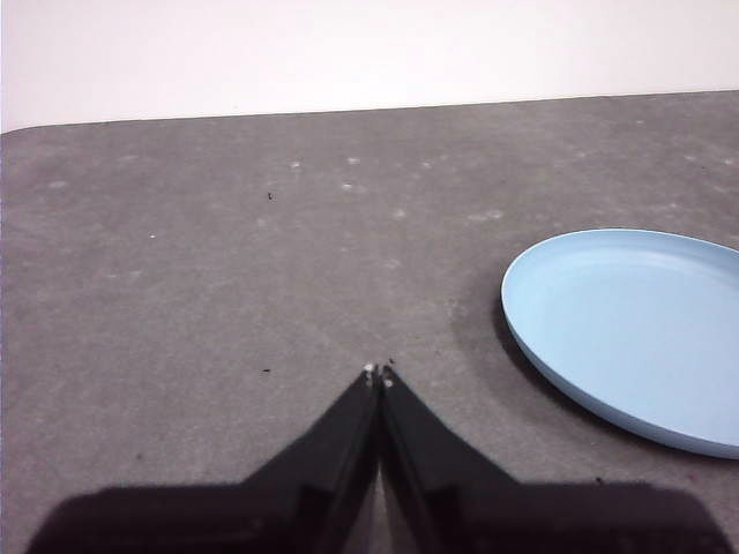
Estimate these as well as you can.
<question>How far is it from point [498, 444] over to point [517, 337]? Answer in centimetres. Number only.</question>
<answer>6.6</answer>
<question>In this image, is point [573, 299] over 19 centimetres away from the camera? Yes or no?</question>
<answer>Yes.</answer>
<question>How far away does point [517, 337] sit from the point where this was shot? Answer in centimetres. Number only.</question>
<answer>30.2</answer>
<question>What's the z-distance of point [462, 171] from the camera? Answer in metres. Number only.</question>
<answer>0.574</answer>
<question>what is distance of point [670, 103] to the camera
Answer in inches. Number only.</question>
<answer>31.5</answer>
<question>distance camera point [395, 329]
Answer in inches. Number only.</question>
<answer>13.4</answer>
